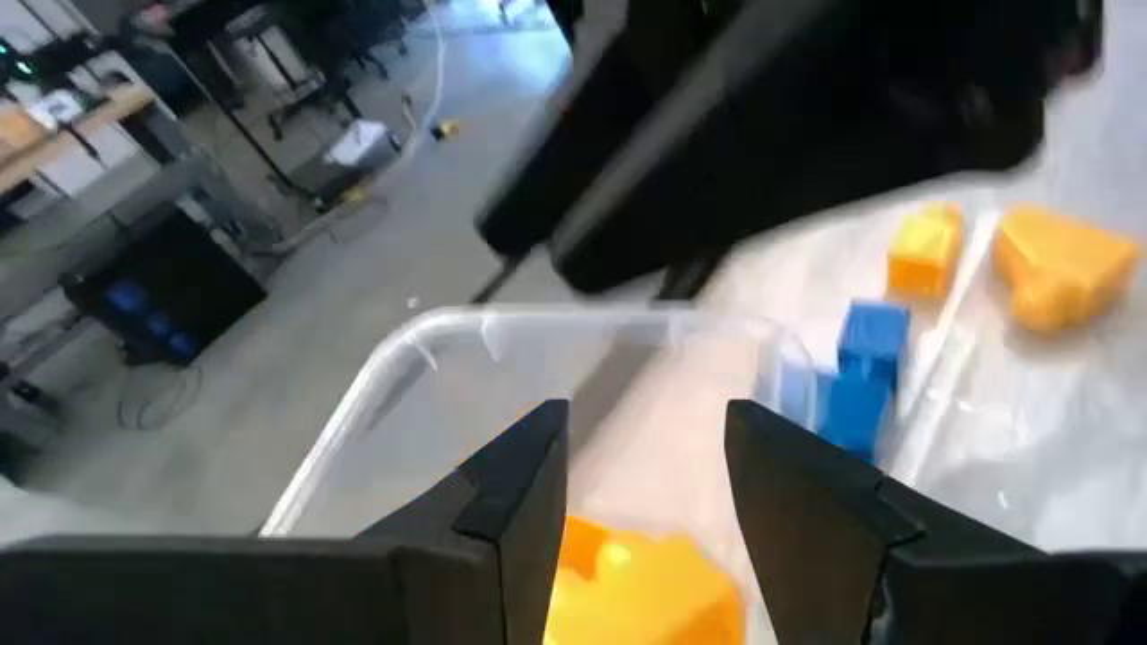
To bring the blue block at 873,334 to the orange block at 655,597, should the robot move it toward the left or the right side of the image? left
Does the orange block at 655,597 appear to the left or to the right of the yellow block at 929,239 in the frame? left
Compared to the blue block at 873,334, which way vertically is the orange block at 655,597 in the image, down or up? down
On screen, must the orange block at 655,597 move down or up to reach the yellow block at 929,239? up
